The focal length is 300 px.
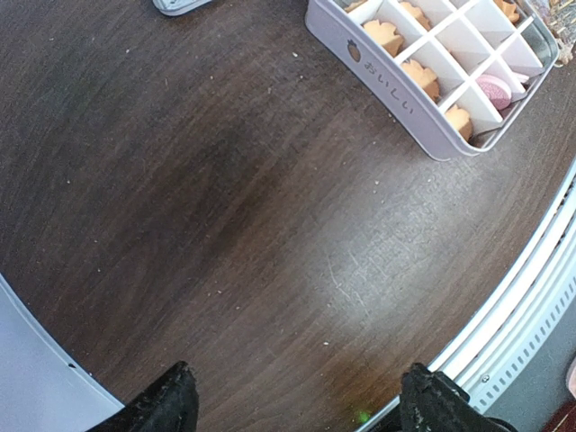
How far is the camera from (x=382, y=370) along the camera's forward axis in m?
0.256

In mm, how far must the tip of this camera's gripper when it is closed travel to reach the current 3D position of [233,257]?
156

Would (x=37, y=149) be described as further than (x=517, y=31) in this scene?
Yes

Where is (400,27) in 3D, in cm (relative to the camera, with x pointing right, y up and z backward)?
(8.0, 15.3, -19.1)

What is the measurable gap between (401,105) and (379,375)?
0.780 feet

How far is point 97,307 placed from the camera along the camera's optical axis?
9.23 inches

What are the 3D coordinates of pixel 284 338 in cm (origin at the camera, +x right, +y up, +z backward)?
(-1.0, -9.7, -24.7)

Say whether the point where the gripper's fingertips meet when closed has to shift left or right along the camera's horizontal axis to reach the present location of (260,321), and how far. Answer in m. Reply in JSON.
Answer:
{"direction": "left", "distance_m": 0.031}

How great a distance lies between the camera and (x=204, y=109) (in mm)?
225

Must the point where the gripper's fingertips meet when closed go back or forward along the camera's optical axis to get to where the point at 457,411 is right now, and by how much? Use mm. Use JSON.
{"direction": "back", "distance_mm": 33}

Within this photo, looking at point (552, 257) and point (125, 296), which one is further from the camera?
point (552, 257)

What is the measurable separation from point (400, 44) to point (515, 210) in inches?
7.62

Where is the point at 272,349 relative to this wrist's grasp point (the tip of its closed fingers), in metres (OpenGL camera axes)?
(-0.022, -0.055, -0.154)

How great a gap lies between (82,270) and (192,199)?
130 millimetres

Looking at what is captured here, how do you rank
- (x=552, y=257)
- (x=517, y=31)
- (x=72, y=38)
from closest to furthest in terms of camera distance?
(x=517, y=31)
(x=72, y=38)
(x=552, y=257)

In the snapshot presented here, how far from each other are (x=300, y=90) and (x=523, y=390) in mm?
428

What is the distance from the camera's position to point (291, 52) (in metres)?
0.224

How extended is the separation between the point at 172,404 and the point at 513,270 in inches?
12.51

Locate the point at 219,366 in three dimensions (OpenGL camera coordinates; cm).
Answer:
(-6.9, -12.7, -24.6)

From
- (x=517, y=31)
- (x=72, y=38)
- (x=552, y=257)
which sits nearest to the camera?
(x=517, y=31)

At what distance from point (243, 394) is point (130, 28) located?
359 millimetres

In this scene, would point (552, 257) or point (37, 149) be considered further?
point (552, 257)

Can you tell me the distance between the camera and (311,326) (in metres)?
0.247

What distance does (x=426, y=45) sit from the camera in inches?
7.35

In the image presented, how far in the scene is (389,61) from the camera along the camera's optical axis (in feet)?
0.577

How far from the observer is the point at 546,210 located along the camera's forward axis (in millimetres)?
252

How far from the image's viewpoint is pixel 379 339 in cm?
25.2
